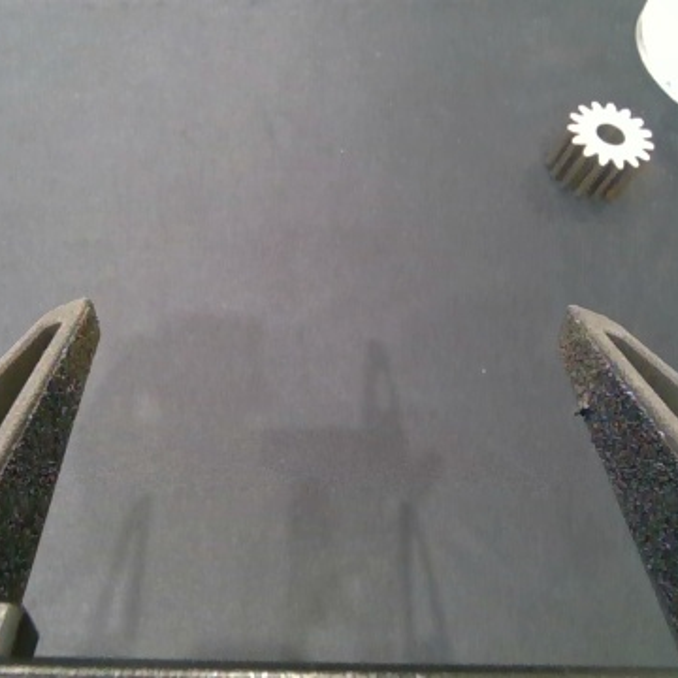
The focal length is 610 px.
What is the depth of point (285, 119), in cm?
31.6
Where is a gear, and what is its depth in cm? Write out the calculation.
Pixel: (601, 157)
Endpoints: (572, 189), (628, 111)
Size in pixels = sqrt((628 - 572)^2 + (189 - 111)^2) = 96 px
Actual size ≈ 4.6 cm
Depth = focal length * actual size / size in pixels = 610 * 4.6 / 96 = 29.2 cm
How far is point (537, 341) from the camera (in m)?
0.271
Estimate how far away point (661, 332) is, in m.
0.278
